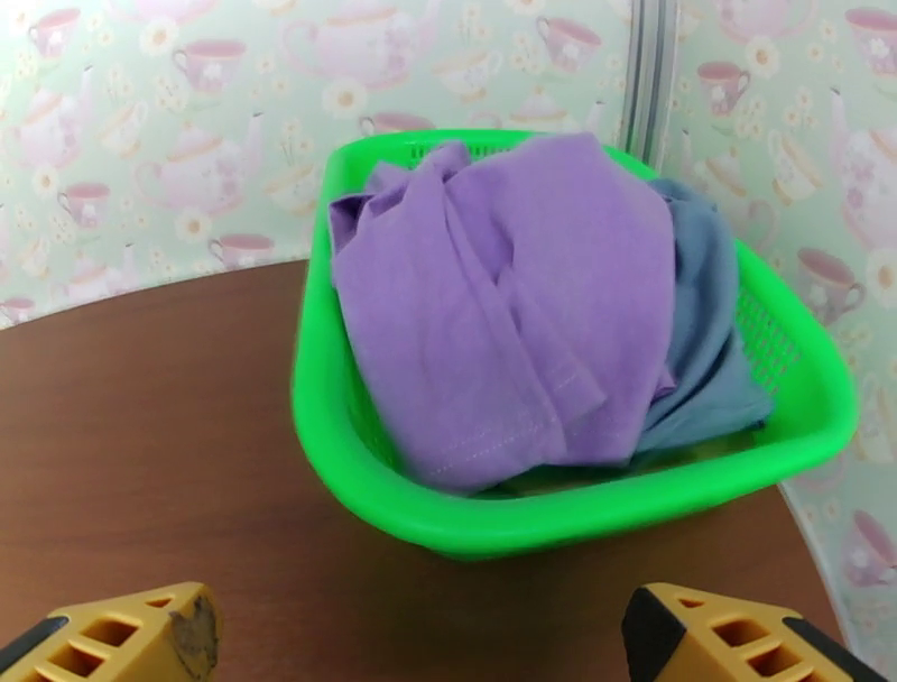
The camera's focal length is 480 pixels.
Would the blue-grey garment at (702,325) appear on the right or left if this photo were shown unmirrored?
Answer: Right
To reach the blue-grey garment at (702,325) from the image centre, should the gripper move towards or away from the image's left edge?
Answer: Away from
